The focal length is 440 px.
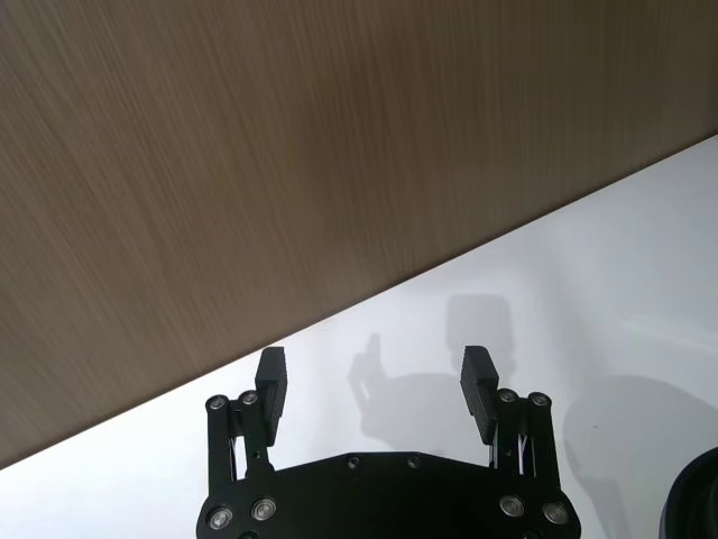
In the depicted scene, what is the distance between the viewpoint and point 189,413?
0.342 meters

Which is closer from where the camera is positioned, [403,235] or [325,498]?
[325,498]

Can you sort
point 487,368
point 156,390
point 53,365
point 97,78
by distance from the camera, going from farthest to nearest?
point 156,390 → point 53,365 → point 97,78 → point 487,368

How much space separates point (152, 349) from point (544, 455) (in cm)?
31.4

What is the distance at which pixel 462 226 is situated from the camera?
45.3 centimetres

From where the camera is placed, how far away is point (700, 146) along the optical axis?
1.842 ft

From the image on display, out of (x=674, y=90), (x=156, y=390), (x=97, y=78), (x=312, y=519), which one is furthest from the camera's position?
(x=674, y=90)

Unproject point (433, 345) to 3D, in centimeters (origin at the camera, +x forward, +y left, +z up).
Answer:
(34.9, -6.0, -5.8)

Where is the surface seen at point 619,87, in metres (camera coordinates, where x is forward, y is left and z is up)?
(0.474, -0.285, 0.200)

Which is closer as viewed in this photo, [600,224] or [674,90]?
[600,224]

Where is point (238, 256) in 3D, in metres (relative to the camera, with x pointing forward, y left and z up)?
(0.358, 0.097, 0.012)

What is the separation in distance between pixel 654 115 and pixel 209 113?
1.667 ft

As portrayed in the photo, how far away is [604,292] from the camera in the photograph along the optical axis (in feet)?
1.184

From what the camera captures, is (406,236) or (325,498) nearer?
(325,498)

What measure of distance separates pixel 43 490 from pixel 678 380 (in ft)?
1.425

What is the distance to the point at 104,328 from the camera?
33.2 centimetres

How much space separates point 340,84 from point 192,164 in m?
0.128

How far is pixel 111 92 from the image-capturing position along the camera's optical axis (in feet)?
0.915

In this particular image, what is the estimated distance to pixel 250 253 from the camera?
0.361 meters

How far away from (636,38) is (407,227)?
1.046 feet

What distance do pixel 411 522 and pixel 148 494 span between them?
25.0cm

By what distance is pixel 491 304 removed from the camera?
37.7cm

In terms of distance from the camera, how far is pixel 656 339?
308 millimetres
